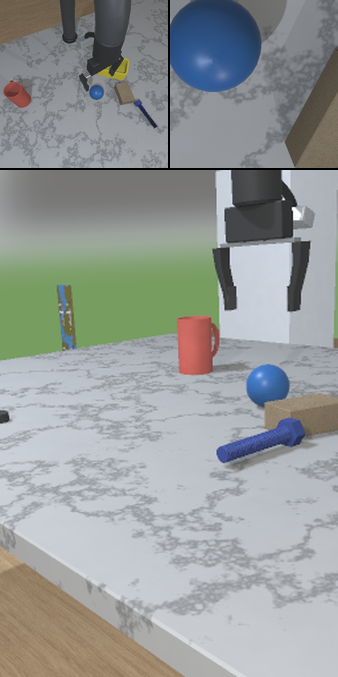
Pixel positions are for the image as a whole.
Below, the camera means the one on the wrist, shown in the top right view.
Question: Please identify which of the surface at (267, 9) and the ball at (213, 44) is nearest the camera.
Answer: The ball at (213, 44)

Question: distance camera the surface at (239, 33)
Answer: 214 mm

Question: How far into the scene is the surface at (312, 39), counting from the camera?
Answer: 286 mm

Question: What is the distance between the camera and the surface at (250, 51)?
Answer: 221 mm

